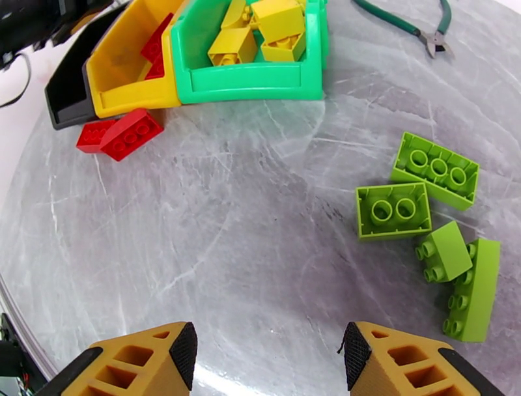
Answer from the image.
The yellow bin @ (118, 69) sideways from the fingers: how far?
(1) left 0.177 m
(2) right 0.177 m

(1) left 0.177 m

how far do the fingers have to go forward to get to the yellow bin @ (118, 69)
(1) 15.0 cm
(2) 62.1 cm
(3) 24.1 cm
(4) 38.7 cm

(3) 24.1 cm

